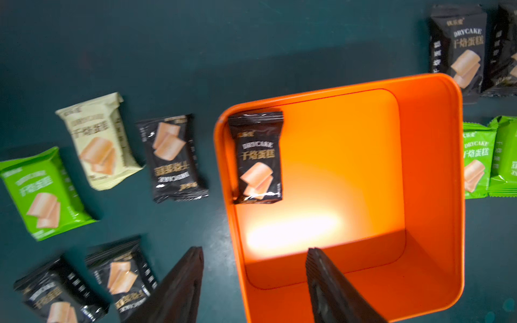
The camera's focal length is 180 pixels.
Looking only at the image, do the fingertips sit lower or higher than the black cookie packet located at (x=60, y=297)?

In the image, the fingertips appear higher than the black cookie packet located at (x=60, y=297).

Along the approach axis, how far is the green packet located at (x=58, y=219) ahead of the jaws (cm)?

About 6.3 cm, forward only.

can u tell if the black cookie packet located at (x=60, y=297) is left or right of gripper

left

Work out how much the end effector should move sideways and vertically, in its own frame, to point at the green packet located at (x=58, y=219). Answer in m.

The alignment correction needed for the green packet located at (x=58, y=219) in the gripper's own frame is 0.183 m to the left and 0.035 m down.

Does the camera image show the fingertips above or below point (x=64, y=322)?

In the camera image, the fingertips are above point (x=64, y=322).

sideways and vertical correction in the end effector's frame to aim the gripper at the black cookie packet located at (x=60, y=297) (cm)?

You'd move 19.0 cm to the left and 10.5 cm down.

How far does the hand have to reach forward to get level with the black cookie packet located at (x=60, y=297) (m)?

The black cookie packet located at (x=60, y=297): 0.036 m.

